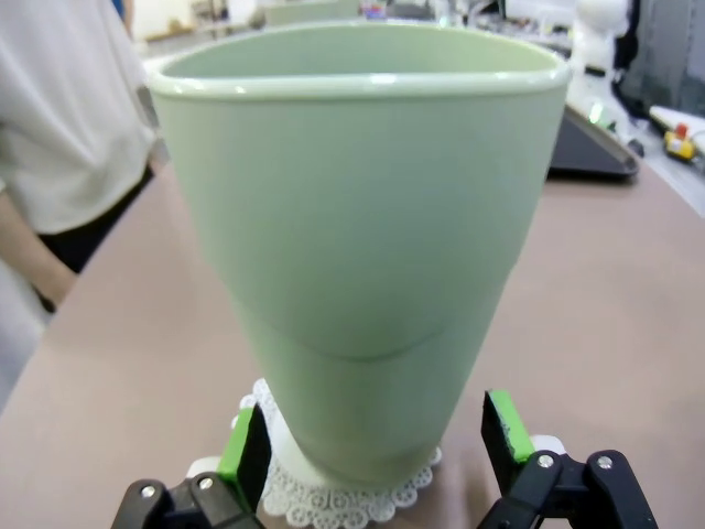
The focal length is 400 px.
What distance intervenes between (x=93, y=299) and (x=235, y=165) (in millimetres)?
253

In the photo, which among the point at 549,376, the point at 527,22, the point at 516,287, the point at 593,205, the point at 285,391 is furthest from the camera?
the point at 527,22

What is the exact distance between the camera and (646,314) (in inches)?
8.53

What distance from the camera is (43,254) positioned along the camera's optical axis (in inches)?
16.00

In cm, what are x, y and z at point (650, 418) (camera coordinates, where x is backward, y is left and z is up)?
(-16.0, -15.8, -7.9)

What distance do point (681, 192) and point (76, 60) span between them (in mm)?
1123

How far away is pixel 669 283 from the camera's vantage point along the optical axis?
23.7 cm

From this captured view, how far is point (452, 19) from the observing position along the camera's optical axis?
2.007 meters

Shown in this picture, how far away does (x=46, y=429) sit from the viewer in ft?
0.540

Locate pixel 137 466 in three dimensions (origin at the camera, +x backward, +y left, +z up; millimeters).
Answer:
(-156, 103, -94)

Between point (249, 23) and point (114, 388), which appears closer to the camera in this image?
point (114, 388)

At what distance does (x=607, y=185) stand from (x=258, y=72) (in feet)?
1.271

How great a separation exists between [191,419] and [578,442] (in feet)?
0.621

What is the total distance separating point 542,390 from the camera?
0.604 ft

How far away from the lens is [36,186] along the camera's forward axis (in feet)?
1.289

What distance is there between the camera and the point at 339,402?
0.339 feet

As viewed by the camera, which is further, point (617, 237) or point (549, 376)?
point (617, 237)

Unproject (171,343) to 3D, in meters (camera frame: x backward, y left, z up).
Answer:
(-0.217, 0.106, -0.043)

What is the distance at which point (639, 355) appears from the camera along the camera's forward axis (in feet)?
0.631

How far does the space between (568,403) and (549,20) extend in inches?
97.01

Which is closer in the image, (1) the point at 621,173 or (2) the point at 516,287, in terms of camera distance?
(2) the point at 516,287

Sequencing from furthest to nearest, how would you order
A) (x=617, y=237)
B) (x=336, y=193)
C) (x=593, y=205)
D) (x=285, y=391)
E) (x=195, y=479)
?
(x=593, y=205) > (x=617, y=237) > (x=285, y=391) > (x=195, y=479) > (x=336, y=193)

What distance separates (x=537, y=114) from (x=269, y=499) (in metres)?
0.166
